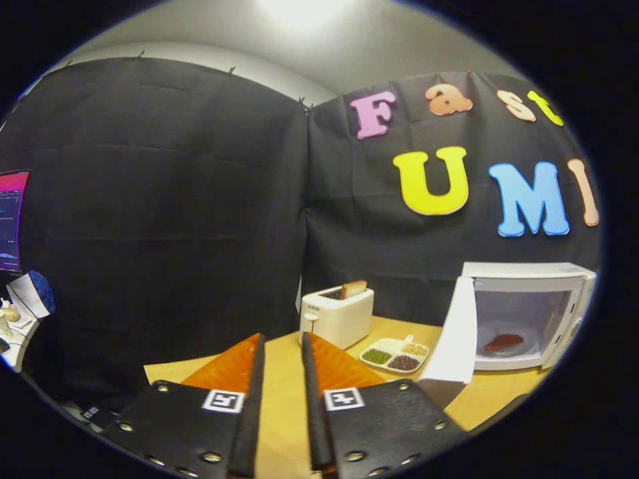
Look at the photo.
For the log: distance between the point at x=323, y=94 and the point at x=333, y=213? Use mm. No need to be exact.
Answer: 2193 mm.
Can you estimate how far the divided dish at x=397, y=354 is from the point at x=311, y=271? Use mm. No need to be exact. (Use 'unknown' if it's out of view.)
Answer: 641 mm.
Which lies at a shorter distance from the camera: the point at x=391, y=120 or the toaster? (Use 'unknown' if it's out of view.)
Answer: The toaster.
